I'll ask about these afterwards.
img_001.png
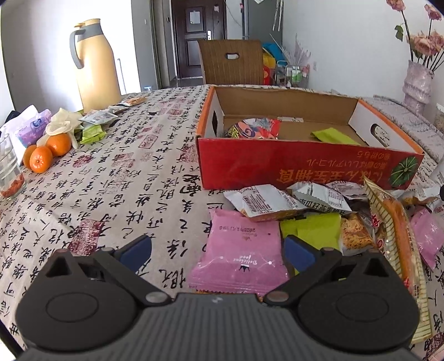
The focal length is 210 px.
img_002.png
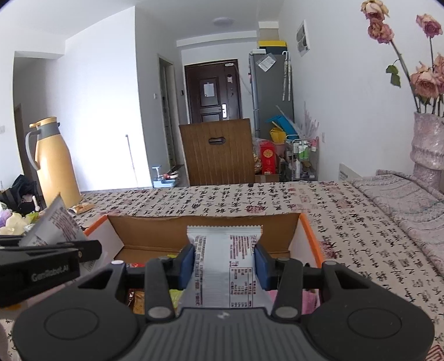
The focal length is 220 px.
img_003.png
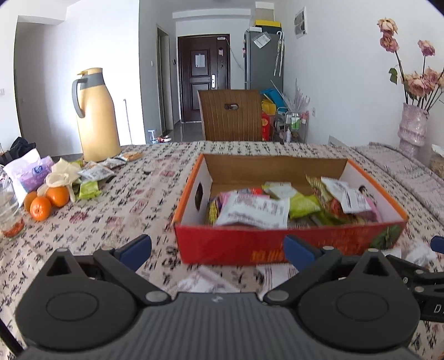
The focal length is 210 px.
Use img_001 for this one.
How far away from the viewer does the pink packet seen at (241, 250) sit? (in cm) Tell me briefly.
Around 15.1 cm.
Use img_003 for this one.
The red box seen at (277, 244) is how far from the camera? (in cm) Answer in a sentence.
That's 21.9 cm.
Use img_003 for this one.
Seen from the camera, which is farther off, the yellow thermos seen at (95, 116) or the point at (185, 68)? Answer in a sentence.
The more distant is the point at (185, 68).
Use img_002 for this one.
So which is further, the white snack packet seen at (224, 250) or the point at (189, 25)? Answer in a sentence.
The more distant is the point at (189, 25).
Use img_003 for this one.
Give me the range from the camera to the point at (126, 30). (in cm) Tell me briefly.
195.0 cm or so.
